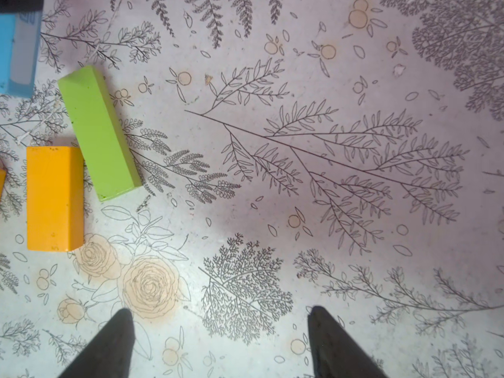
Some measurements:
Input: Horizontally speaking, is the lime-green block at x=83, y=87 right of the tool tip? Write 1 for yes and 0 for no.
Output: 0
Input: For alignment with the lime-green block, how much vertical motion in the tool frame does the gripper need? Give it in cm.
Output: 6.5 cm up.
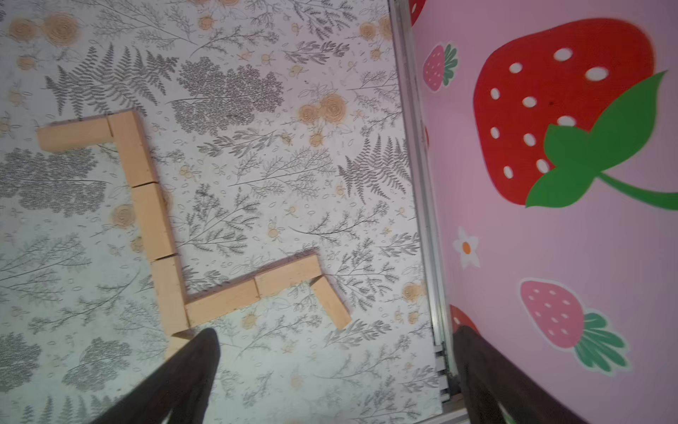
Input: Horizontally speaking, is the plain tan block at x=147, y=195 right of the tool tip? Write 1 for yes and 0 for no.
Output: 0
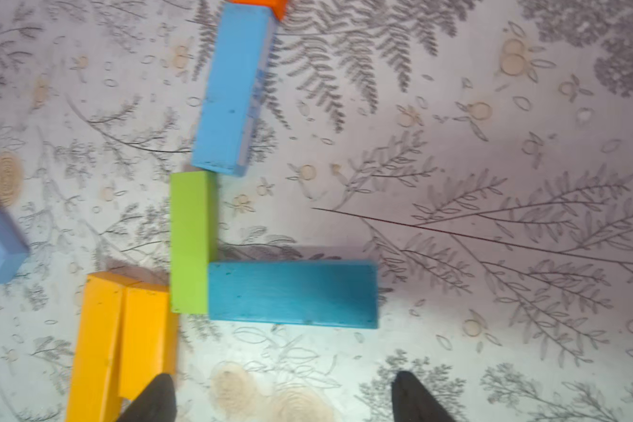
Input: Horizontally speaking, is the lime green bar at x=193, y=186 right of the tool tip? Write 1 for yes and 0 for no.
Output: 0
